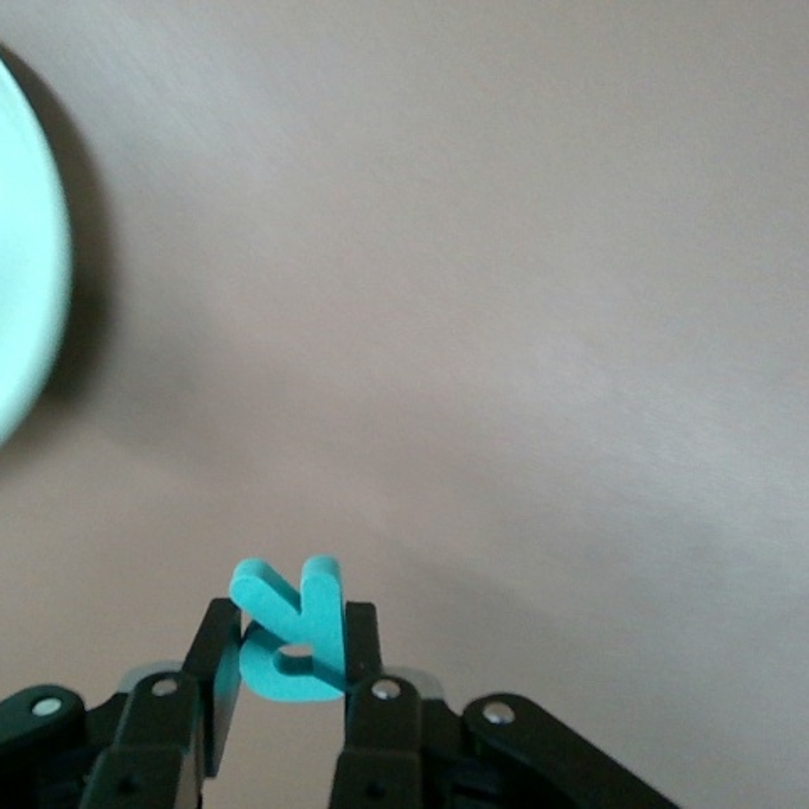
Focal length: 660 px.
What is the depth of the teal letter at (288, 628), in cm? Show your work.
Actual size ≈ 2.7 cm
Opposite edges: (286, 580), (292, 701)
Apparent size = sqrt((292 - 286)^2 + (701 - 580)^2) = 121 px
Depth = focal length * actual size / apparent size = 660 * 2.7 / 121 = 14.7 cm
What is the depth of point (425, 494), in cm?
26.8
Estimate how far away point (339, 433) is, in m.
0.265
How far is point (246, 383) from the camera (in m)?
0.262
